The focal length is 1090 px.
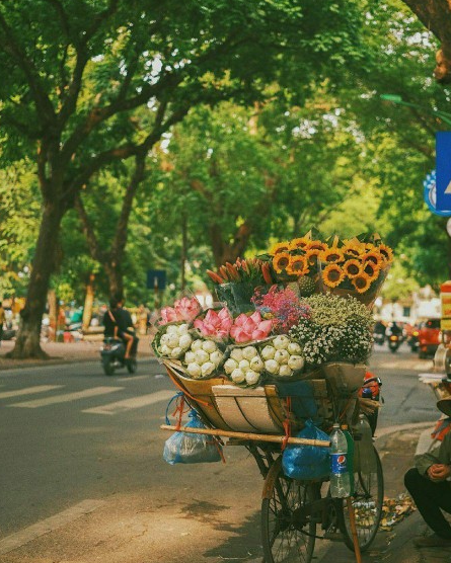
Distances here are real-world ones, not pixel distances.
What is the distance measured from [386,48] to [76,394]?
1851 centimetres

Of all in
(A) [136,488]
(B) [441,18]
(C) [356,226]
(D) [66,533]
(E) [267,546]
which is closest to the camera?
(E) [267,546]

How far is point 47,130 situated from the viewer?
27.0 m

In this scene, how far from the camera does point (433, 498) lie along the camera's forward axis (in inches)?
258

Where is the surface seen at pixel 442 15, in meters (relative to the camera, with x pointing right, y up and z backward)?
(2.22, 2.72, -11.12)

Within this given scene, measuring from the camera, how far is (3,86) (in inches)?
981

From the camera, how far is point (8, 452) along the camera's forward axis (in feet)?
36.9

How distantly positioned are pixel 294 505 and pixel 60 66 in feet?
71.1

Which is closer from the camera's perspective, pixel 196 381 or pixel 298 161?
pixel 196 381

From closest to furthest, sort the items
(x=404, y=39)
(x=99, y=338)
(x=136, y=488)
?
1. (x=136, y=488)
2. (x=404, y=39)
3. (x=99, y=338)

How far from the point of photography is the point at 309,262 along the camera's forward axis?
648 cm

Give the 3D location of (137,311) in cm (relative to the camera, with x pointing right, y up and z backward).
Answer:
(-556, -188, -6845)

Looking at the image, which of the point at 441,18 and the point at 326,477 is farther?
the point at 441,18

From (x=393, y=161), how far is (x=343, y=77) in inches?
469

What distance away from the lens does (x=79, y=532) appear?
751 cm

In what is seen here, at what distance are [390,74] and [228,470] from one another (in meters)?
23.7

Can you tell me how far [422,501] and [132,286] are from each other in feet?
192

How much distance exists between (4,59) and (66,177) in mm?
5682

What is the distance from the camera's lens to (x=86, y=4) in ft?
77.3

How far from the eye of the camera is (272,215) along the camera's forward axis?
1776 inches

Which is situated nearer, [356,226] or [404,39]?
[404,39]

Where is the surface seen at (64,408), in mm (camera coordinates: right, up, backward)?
(-2354, -1858, -15859)

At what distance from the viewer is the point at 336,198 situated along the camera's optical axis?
46460mm
